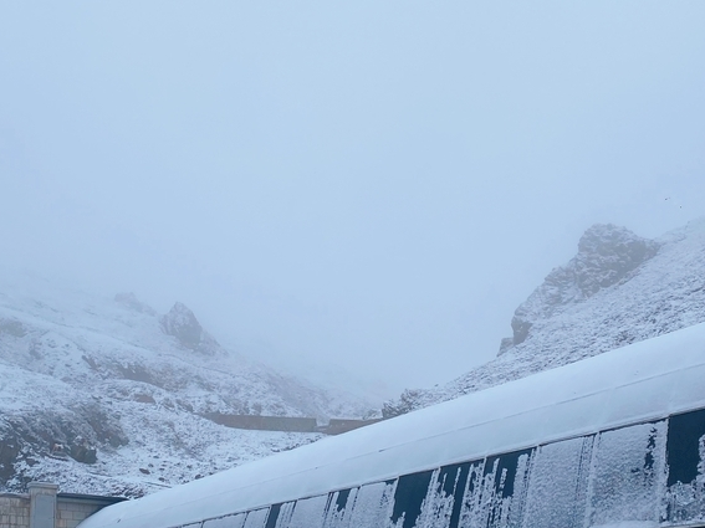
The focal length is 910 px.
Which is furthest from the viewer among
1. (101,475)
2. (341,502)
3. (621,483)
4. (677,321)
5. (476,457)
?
(677,321)

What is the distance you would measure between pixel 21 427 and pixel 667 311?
180ft

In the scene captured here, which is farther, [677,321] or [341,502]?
[677,321]

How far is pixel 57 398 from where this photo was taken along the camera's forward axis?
76.5 metres

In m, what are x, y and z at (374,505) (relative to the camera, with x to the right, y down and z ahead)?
(0.52, 6.29, 24.58)

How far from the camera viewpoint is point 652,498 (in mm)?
17170

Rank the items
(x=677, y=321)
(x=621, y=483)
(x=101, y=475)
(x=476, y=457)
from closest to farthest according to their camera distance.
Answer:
(x=621, y=483), (x=476, y=457), (x=101, y=475), (x=677, y=321)

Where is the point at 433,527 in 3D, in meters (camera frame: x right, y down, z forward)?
(1.81, 6.11, 22.04)

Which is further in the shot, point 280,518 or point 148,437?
point 148,437

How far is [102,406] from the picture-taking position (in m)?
78.2

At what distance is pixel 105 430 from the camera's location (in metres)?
73.3

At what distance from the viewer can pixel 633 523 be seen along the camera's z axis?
17.2 m

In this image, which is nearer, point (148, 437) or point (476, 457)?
point (476, 457)

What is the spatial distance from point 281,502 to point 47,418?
151 ft

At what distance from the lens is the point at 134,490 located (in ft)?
180

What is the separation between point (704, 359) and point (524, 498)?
4.71m

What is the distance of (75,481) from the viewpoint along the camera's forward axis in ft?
198

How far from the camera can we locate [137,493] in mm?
53613

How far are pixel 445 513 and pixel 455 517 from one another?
0.42m

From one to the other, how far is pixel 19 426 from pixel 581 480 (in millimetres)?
56167

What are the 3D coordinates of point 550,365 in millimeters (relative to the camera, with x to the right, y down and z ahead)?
(16754, 8622, 81320)

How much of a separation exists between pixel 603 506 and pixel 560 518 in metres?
1.09

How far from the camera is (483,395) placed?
24255 millimetres
